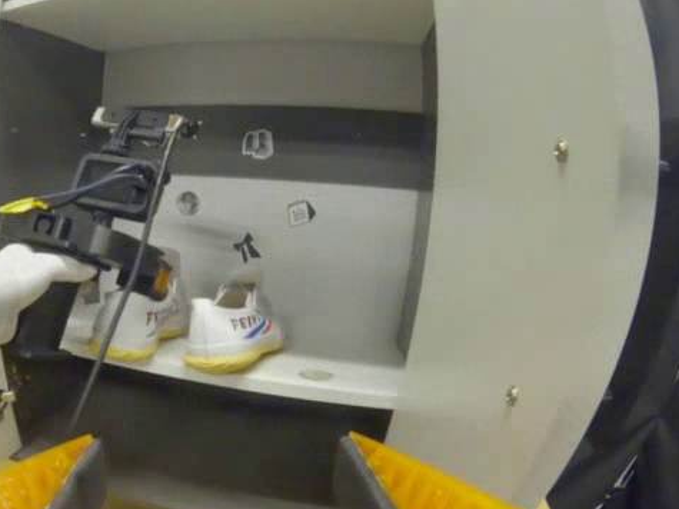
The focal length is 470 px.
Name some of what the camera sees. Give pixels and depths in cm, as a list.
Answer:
- low dark shelf (229, 502): 45.0 cm

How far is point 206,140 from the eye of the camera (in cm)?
64.4

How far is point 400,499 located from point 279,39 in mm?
647

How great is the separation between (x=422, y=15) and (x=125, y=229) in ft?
1.87

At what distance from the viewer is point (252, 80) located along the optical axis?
622 millimetres

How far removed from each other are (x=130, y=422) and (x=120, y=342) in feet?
0.87

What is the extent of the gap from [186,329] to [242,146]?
0.31m

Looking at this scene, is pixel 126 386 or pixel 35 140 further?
pixel 126 386

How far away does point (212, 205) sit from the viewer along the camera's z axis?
0.66m

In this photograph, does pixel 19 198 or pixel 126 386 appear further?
pixel 126 386

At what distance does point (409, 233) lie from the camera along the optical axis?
0.66m

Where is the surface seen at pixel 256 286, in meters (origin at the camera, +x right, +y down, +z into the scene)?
(-0.096, 0.043, 0.526)

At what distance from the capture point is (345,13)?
1.550 ft

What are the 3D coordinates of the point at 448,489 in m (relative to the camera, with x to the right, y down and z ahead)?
(0.036, 0.074, 0.113)

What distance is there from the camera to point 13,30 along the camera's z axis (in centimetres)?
39.0

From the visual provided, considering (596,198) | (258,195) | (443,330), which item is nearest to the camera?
(596,198)

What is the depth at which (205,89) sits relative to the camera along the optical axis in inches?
24.67

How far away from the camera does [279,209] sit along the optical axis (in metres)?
0.66
